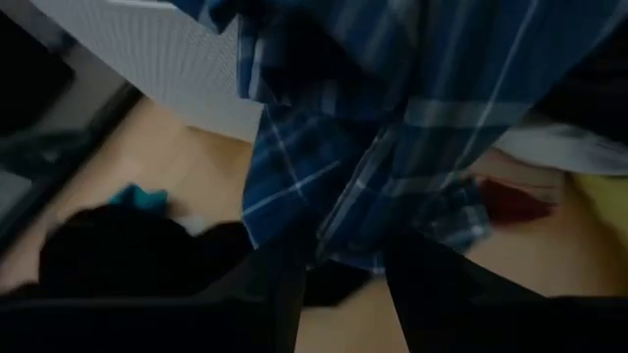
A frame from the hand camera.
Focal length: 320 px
The sideways correction needed to align the end effector with the soft yellow garment located at 604,189 is 7.0 inches right.
Along the tool axis, the soft yellow garment located at 604,189 sits beyond the tool tip by 3.8 inches.
